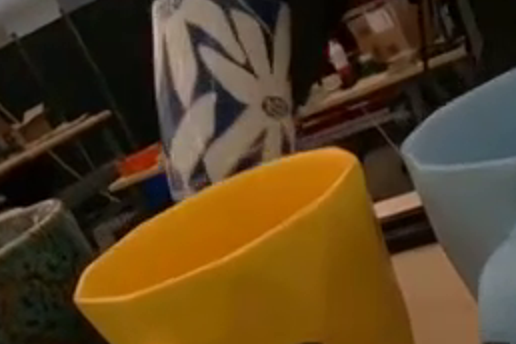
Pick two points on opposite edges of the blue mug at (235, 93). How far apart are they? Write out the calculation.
True size ~ 6.4 cm
Edges: (157, 96), (291, 91)
Apparent size = sqrt((291 - 157)**2 + (96 - 91)**2) = 134 px
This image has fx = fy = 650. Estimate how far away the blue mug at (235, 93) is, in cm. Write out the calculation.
Distance = focal length * true size / apparent size = 650 * 6.4 / 134 = 31.0 cm
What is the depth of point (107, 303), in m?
0.164
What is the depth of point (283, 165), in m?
0.223
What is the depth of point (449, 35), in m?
2.792
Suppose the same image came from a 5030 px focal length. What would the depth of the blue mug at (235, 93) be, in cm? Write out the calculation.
Distance = focal length * true size / apparent size = 5030 * 6.4 / 134 = 240.2 cm
